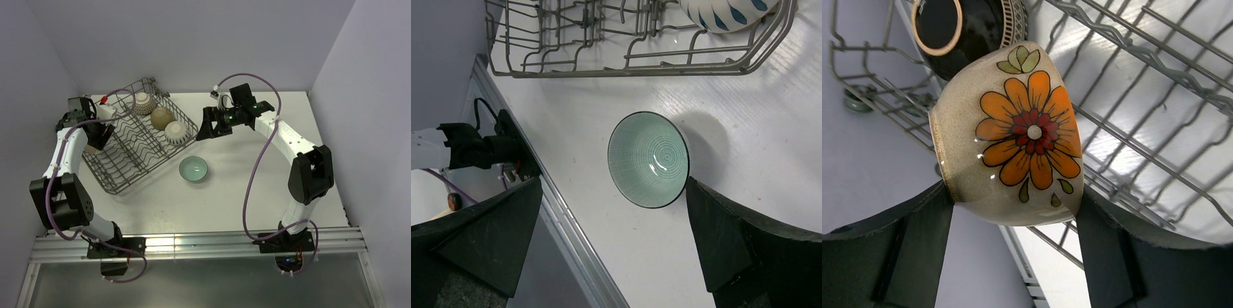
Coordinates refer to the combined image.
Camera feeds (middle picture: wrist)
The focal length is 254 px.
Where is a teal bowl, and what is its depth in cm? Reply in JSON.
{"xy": [648, 159], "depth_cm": 34.0}
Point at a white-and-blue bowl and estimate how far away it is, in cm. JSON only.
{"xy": [726, 13], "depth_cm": 22.4}
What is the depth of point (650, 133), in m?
0.324
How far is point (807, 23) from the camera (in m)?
0.230
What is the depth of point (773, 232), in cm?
7.0
